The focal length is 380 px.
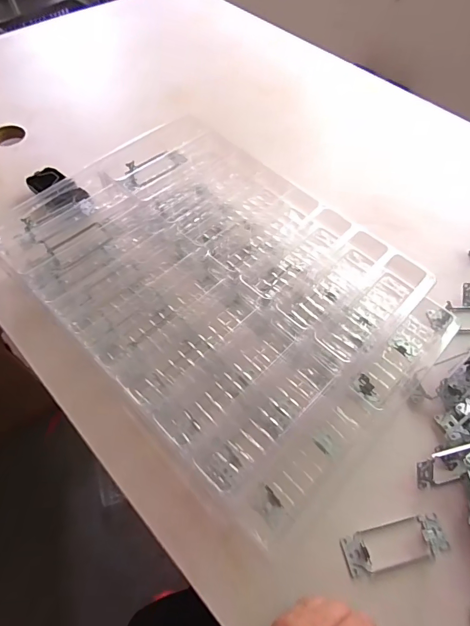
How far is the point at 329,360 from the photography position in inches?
15.78

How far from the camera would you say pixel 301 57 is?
2.934 ft

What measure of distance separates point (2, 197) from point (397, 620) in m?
0.73

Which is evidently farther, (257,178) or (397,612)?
(257,178)

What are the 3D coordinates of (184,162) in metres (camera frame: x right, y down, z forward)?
(-0.073, -0.216, 0.549)

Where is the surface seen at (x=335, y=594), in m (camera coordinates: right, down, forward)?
(0.092, 0.259, 0.348)

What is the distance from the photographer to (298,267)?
47.0cm

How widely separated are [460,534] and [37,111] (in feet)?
3.10

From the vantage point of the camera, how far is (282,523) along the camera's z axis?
352 millimetres

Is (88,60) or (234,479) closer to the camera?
(234,479)

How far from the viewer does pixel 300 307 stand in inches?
17.25

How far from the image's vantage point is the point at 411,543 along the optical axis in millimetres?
375

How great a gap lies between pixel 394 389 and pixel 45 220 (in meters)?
0.46

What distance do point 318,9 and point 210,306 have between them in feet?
5.37

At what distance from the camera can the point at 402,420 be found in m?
0.42

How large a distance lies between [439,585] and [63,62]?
1113mm

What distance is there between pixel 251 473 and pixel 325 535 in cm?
9.8

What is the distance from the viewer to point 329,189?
2.367ft

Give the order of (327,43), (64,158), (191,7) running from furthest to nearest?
(327,43) > (191,7) > (64,158)

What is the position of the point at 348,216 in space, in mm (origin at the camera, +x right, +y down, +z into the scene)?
(200, -170, 680)

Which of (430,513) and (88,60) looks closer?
(430,513)

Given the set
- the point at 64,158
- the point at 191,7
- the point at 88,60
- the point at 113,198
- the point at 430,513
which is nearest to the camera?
the point at 430,513

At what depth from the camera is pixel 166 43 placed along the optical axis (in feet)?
2.98
